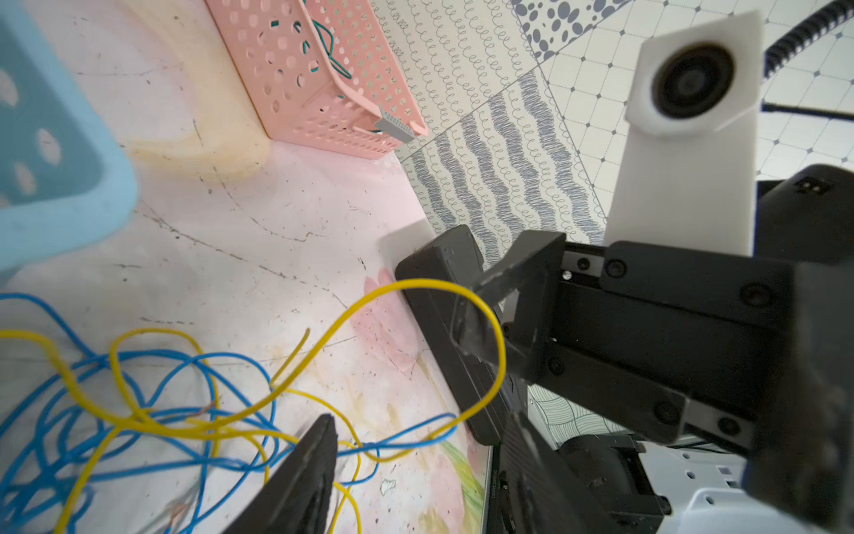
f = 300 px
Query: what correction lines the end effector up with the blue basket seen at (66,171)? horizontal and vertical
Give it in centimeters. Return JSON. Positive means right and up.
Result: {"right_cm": -9.1, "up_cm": 7.2}
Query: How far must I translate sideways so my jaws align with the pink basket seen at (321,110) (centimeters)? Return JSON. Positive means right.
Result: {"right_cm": -8.0}
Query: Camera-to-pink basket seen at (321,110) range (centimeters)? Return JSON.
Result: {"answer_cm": 24.1}
